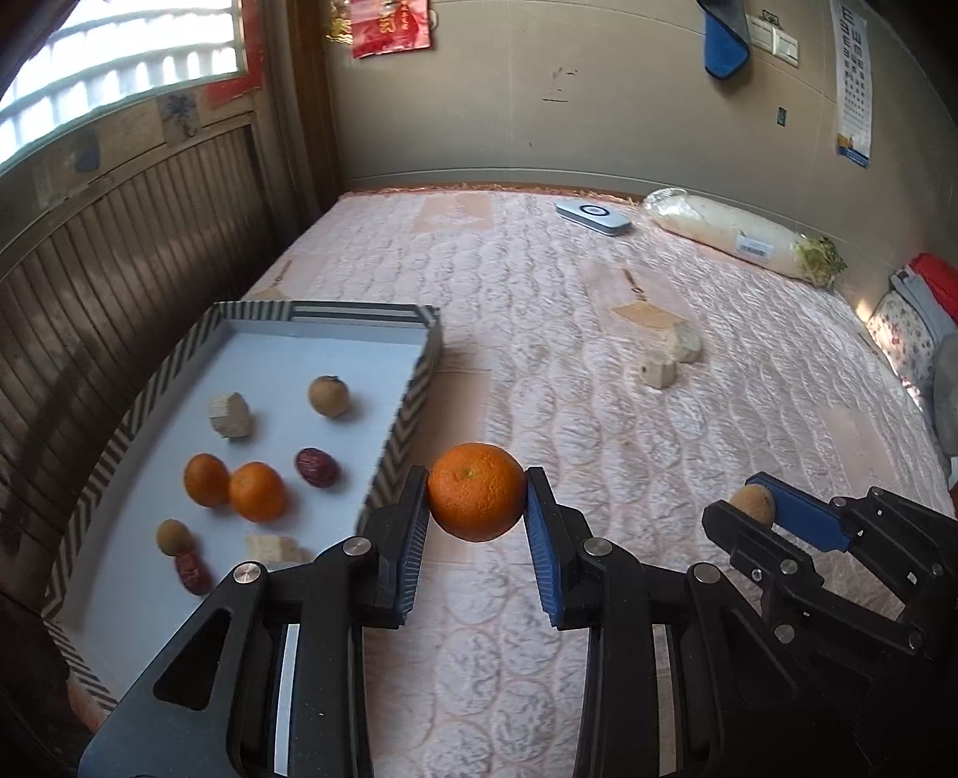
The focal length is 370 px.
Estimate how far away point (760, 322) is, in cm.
29.9
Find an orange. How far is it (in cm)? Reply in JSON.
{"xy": [476, 492], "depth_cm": 10.2}
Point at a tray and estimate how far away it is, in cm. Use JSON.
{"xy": [402, 428], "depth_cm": 19.2}
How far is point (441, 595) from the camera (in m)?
0.156
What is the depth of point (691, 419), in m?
0.220
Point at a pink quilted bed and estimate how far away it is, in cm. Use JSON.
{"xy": [599, 336], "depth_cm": 28.2}
